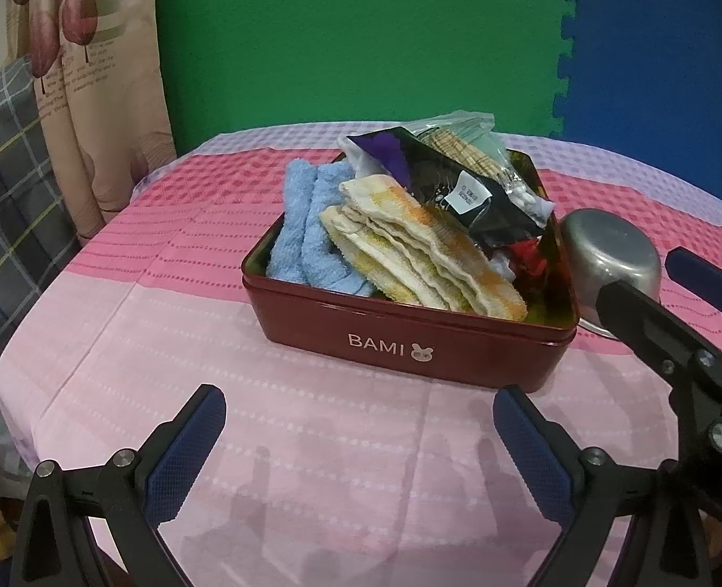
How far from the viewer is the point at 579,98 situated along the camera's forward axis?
0.386 metres

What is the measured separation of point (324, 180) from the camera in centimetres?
20.0

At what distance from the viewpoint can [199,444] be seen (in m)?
0.083

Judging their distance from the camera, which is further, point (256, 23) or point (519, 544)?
point (256, 23)

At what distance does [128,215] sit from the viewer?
341mm

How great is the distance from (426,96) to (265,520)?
1.863ft

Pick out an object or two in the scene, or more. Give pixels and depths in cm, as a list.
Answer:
- yellow-orange striped cloth (415,257): 16.3 cm
- black packet (463,194): 15.5 cm
- dark red tin (415,353): 15.6 cm
- upturned steel bowl (612,263): 16.8 cm
- folded blue towel (298,231): 18.9 cm

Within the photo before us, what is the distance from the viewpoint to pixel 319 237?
18.3 centimetres

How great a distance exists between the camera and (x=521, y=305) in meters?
0.163

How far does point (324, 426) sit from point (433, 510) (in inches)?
2.62

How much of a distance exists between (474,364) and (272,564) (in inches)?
5.21

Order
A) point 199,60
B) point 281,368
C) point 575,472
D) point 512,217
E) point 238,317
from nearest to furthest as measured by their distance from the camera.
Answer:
point 575,472
point 512,217
point 281,368
point 238,317
point 199,60

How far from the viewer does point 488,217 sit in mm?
139

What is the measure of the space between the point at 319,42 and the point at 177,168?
31.5 cm

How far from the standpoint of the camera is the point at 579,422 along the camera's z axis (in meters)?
0.136

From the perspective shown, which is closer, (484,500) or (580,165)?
(484,500)

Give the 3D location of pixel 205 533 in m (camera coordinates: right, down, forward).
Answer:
(-0.071, 0.110, 0.107)

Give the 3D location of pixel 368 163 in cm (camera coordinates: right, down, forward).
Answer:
(0.5, -9.5, 22.7)
